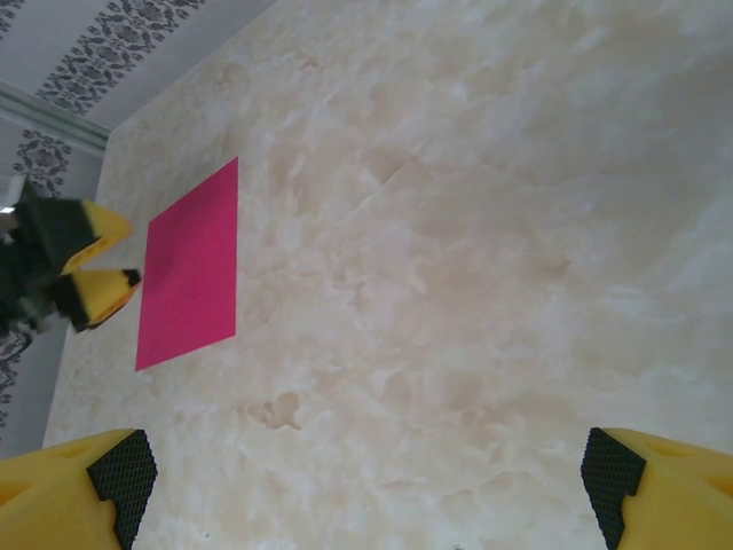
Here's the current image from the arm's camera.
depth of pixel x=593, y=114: 23.6 centimetres
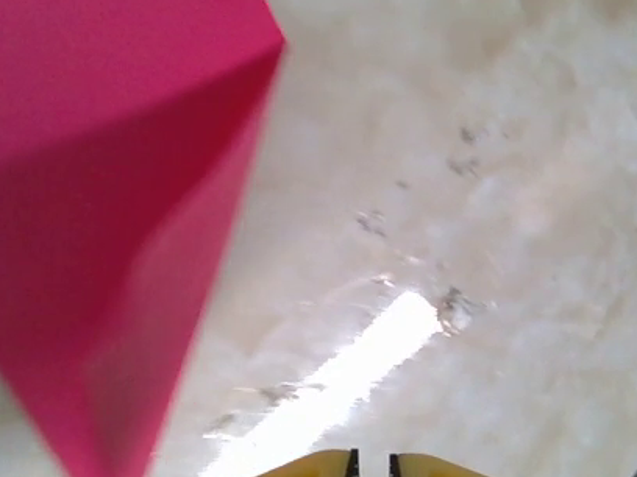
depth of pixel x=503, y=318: 20.0 centimetres
